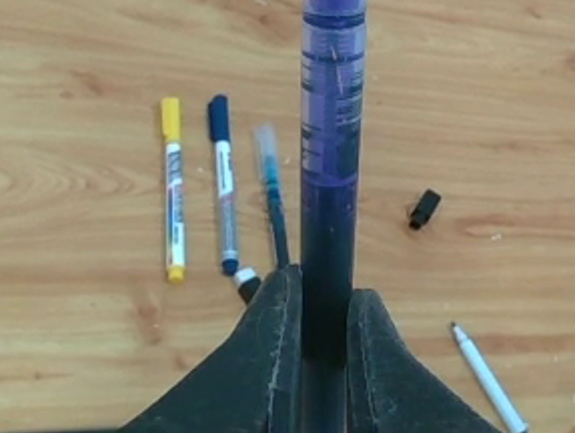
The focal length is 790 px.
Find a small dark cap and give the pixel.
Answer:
[247, 285]

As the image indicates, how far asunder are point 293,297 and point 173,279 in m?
0.35

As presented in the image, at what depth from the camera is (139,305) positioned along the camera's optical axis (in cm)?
46.6

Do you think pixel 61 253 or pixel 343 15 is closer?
pixel 343 15

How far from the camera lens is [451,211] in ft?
1.90

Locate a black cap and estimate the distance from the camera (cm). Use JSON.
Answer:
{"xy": [423, 209], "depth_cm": 55.5}

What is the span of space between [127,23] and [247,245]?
20.3cm

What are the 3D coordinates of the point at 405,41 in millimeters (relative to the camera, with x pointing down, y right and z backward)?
(-152, 103, -670)

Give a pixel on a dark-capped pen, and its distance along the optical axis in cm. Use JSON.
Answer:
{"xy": [223, 183], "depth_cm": 52.2}

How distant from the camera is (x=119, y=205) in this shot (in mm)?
499

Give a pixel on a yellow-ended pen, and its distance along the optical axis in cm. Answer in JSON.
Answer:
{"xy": [171, 187], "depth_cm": 50.8}

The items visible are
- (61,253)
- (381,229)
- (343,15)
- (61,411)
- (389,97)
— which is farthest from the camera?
(389,97)

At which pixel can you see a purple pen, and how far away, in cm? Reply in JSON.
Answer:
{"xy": [333, 115], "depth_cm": 12.3}

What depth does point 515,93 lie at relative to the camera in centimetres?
67.6

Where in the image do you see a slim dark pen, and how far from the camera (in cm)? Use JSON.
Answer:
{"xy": [271, 195], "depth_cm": 53.1}

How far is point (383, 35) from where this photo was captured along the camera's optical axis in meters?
0.67

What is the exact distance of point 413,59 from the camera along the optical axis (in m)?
0.66

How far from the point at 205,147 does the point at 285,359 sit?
1.452 feet

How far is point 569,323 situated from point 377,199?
16.4cm

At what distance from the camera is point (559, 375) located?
20.64 inches

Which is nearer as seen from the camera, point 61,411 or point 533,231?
point 61,411

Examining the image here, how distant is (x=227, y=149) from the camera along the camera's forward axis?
1.764 feet

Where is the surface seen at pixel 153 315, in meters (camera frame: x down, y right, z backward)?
(0.058, -0.078, -0.464)
